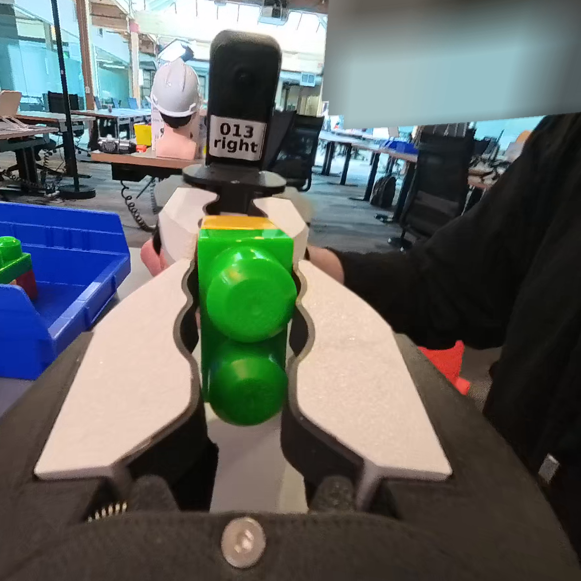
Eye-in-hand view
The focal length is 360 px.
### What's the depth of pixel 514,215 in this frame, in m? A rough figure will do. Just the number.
0.36

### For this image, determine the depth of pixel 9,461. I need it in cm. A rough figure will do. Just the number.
6

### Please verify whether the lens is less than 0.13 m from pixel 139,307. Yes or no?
yes

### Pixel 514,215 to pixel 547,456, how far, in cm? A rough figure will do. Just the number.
21

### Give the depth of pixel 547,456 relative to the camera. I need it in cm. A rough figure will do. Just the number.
25

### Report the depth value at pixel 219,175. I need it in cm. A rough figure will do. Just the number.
24

